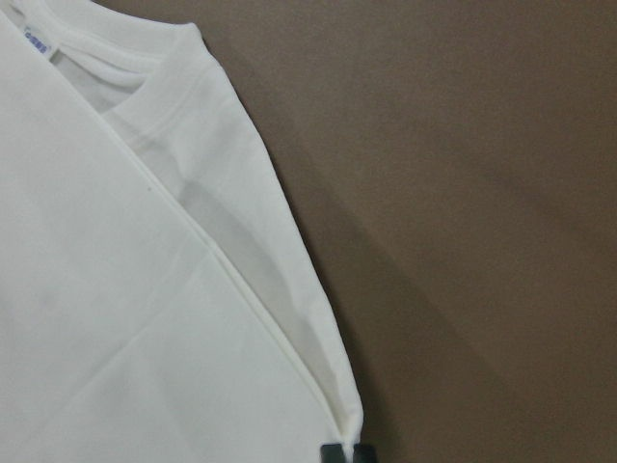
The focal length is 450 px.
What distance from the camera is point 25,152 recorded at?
0.239 metres

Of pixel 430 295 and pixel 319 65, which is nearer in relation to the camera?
pixel 430 295

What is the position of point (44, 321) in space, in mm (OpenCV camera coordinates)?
(-135, 47, 227)

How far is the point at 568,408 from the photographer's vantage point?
0.162 m

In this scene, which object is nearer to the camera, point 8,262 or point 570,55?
point 570,55

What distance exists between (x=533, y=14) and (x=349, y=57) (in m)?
0.075

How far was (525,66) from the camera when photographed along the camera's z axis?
0.177 metres

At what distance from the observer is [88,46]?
0.233m

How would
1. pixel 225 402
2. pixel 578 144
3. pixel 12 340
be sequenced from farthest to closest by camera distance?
pixel 12 340 → pixel 225 402 → pixel 578 144

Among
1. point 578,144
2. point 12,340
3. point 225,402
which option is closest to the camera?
point 578,144

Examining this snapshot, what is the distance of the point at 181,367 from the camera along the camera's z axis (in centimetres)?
20.3

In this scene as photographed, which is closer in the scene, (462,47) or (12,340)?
(462,47)

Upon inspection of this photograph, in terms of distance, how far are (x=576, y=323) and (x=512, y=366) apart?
0.028 metres

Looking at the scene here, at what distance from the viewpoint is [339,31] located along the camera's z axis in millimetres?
199

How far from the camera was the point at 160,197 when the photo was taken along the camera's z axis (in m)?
0.214

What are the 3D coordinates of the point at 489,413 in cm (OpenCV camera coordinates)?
(6.8, 6.9, 16.9)

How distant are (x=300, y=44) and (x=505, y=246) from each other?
12.5 centimetres

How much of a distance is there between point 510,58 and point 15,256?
0.840 ft

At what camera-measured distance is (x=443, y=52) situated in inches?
7.32

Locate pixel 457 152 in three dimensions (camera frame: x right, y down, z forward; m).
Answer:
(0.060, -0.031, 0.181)

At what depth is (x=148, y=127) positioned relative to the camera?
0.219m

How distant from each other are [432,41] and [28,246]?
0.729 ft

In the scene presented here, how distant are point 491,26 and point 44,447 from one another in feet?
0.929
